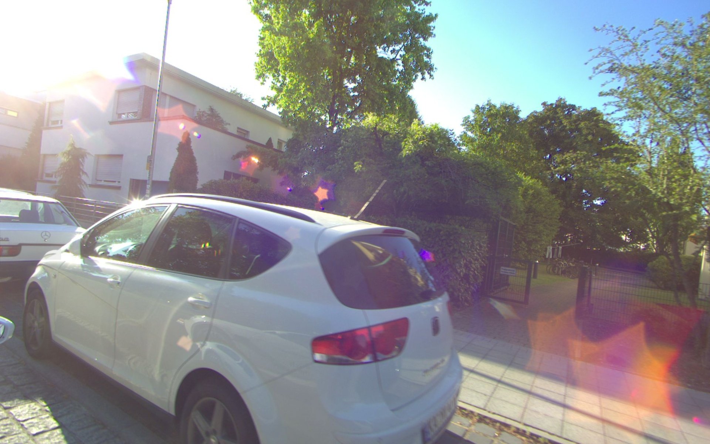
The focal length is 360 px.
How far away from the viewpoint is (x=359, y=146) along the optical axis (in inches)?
329

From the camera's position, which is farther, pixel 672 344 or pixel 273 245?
pixel 672 344

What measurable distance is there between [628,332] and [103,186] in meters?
21.2

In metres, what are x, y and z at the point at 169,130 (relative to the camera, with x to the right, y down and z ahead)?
(-7.89, -4.10, 15.38)

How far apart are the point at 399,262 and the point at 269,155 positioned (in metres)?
15.1

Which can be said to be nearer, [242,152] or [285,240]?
[285,240]

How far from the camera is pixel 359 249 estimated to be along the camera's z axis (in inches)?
76.7

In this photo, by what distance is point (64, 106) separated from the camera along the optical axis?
20.9 metres

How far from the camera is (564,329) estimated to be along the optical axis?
6.71m

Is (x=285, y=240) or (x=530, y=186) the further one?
(x=530, y=186)

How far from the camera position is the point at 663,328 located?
264 inches

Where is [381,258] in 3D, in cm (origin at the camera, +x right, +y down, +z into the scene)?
(14, 14, 196)

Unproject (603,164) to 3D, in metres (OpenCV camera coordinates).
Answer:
(4.06, -1.06, 6.00)

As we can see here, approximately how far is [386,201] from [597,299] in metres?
7.71

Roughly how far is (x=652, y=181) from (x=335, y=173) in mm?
5278

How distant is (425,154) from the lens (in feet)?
26.0

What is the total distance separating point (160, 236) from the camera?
8.41 ft

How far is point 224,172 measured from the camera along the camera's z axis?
17031 millimetres

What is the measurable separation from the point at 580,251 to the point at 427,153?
4806 centimetres

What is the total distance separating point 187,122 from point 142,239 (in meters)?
14.4

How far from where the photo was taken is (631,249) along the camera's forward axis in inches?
1797

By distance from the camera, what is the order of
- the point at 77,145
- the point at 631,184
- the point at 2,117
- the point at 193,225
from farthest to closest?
the point at 2,117
the point at 77,145
the point at 631,184
the point at 193,225

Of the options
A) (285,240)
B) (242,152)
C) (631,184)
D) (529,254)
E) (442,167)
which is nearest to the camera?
(285,240)
